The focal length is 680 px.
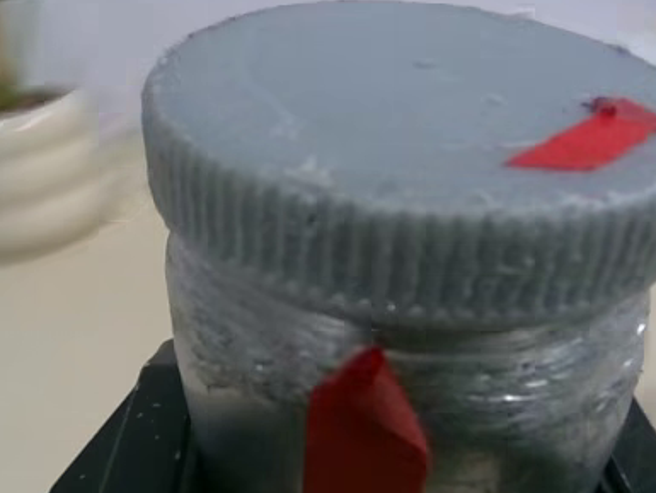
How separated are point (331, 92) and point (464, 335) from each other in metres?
0.024

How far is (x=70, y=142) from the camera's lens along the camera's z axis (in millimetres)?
352

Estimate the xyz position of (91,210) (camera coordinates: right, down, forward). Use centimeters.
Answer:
(-13.0, -1.9, 37.0)

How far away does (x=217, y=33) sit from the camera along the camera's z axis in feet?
0.229

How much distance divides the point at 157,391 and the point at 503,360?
0.123 feet

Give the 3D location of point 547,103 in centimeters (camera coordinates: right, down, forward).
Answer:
(1.9, -1.3, 6.1)

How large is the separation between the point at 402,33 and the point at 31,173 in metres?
0.313

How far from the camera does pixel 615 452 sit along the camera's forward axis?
0.065m

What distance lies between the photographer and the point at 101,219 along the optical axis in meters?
0.381

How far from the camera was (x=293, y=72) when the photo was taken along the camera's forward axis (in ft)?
0.206

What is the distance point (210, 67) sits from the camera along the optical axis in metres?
0.063

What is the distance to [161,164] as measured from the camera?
0.057 meters

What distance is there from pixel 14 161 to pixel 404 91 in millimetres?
319

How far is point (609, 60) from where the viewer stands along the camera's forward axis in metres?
0.070

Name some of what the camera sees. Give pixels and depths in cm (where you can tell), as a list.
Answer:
- ribbed lid (428, 150): 5.4 cm
- jar (411, 475)
